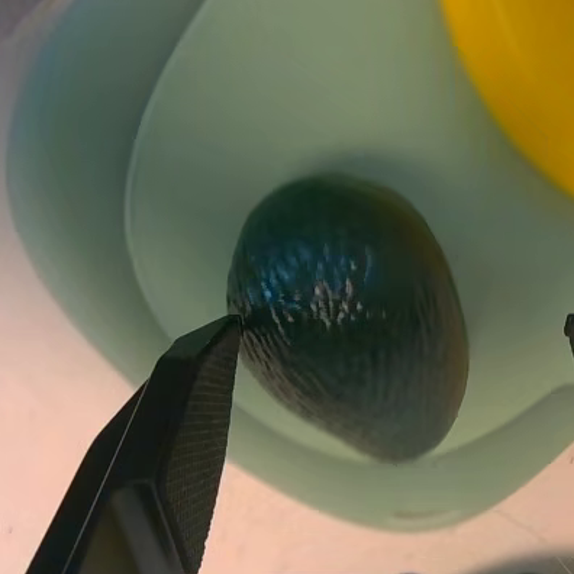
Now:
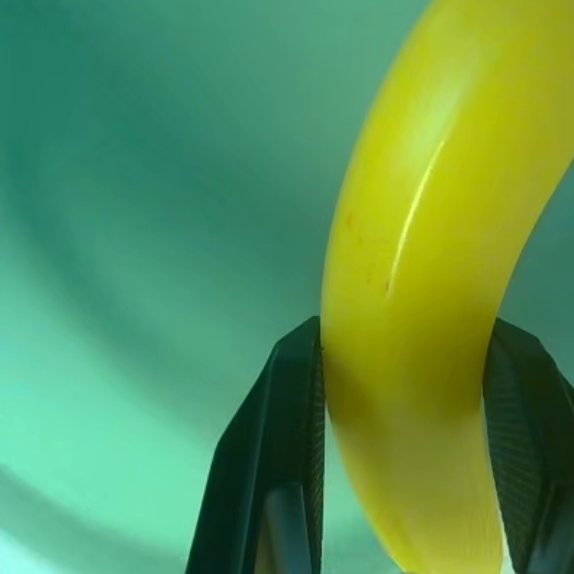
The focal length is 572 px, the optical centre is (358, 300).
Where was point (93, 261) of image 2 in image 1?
hidden
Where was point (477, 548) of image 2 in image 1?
out of view
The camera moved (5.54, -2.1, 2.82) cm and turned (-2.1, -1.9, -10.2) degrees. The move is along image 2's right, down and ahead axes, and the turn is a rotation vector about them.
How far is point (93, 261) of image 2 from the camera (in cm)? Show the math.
In image 1: hidden, so can't triangulate
Depth ≈ 15.0 cm
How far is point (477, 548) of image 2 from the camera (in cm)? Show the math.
In image 1: out of view, so can't triangulate
Depth ≈ 13.4 cm
